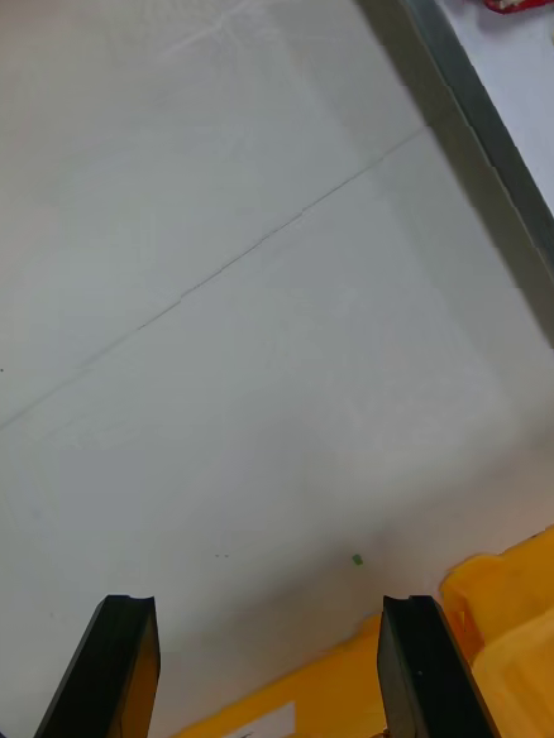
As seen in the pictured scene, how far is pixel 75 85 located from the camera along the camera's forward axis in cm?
23.3

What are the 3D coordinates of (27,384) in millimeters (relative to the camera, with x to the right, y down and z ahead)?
(-138, 9, 272)

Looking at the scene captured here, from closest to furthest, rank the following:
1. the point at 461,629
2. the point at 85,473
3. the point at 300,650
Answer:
the point at 85,473 → the point at 461,629 → the point at 300,650

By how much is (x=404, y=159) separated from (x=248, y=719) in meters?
0.345

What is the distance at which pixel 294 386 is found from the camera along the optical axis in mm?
275

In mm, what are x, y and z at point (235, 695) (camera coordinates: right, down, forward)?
(-28, 224, 338)

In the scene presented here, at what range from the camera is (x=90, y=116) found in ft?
0.776

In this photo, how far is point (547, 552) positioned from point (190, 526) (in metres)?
0.210

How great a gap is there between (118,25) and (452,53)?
153 mm

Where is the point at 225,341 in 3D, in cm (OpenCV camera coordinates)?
(-2.7, -1.5, 26.8)

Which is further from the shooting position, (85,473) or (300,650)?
(300,650)

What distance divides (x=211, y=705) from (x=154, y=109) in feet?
1.217

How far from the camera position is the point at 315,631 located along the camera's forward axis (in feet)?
1.060

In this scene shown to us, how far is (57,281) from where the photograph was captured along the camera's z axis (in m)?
0.257

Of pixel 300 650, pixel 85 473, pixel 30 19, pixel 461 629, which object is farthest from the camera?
pixel 300 650

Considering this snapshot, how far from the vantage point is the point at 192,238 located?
0.253 m

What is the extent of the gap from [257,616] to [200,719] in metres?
0.098

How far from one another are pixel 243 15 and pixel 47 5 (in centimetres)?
8.9

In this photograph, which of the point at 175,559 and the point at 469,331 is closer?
the point at 469,331

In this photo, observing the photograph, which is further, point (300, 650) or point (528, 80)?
point (300, 650)

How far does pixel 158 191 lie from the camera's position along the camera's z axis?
0.809ft

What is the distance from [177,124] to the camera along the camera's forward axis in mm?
238

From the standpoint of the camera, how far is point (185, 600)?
0.311 metres
